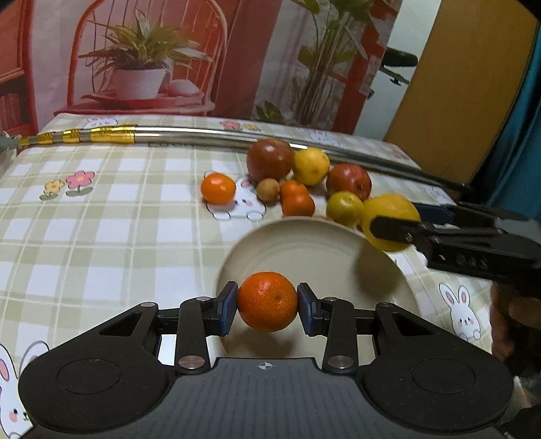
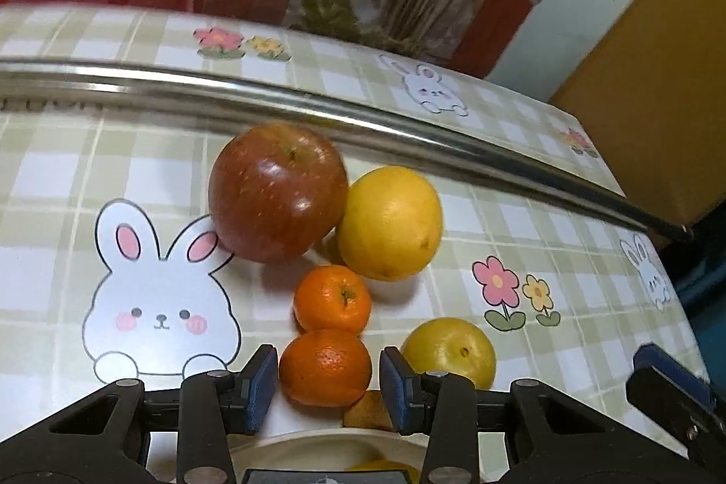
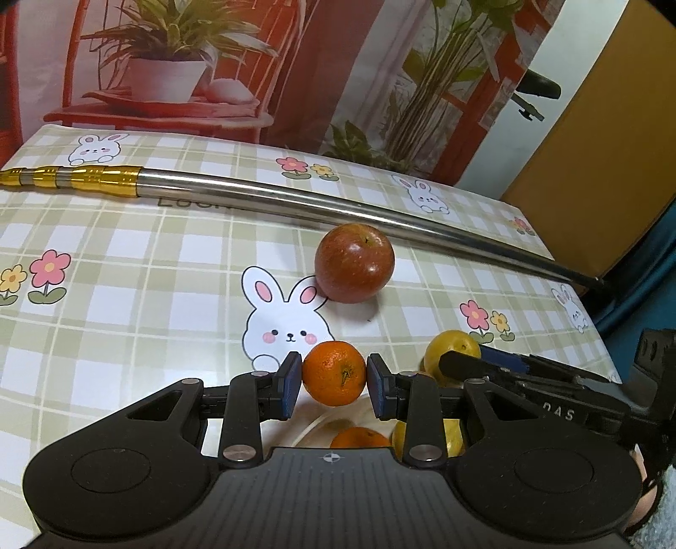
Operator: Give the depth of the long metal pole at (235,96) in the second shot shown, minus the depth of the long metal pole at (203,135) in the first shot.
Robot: -12.5cm
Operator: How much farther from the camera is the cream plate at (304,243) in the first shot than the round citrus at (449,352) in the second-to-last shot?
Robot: 9.2cm
